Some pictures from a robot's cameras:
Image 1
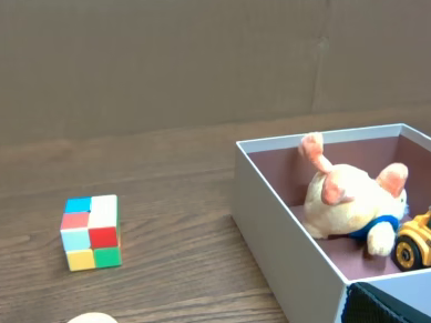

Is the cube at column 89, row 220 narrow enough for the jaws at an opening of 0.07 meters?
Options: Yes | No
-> Yes
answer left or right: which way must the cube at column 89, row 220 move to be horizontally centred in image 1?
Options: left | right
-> right
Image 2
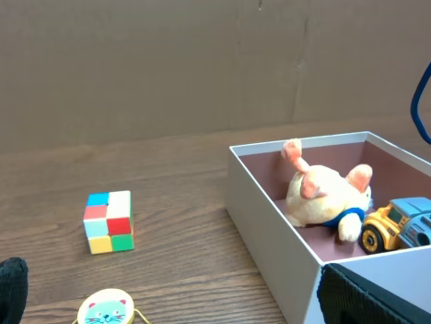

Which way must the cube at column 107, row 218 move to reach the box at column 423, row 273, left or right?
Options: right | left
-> right
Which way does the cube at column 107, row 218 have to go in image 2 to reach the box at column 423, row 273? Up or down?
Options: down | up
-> down
